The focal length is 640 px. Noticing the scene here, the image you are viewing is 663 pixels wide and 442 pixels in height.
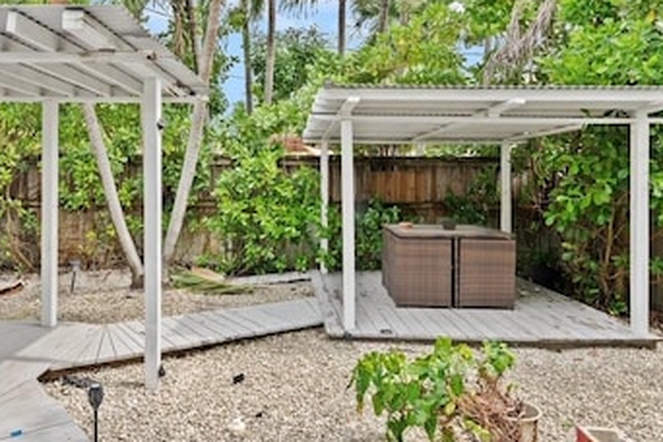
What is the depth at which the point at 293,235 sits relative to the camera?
8874mm

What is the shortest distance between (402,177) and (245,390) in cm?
528

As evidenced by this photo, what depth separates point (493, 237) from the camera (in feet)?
22.4

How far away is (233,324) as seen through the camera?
615 cm

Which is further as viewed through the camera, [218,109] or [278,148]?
[218,109]

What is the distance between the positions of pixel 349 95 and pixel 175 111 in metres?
6.50

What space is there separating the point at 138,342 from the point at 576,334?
3918 mm

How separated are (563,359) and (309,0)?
11443 mm

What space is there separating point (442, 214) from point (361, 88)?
472 cm

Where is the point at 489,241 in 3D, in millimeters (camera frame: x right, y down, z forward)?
(1582, 194, 6776)

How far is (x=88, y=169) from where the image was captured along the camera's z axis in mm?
8854

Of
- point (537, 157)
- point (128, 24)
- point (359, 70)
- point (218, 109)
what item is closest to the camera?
point (128, 24)

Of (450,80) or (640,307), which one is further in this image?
(450,80)

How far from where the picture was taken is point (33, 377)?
431 cm

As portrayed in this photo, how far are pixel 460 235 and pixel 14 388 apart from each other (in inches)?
176

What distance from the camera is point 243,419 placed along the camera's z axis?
409 cm

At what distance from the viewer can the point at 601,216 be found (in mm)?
6991

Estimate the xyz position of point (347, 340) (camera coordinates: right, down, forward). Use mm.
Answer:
(127, 1073, 5903)

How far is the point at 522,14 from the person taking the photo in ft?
28.1

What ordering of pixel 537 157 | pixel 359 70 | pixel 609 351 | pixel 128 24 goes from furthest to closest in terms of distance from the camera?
pixel 359 70, pixel 537 157, pixel 609 351, pixel 128 24

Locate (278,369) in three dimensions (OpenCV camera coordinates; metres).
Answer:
(-0.45, 1.19, 5.18)

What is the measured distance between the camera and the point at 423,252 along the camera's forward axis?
685 cm

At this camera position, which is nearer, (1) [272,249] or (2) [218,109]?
(1) [272,249]
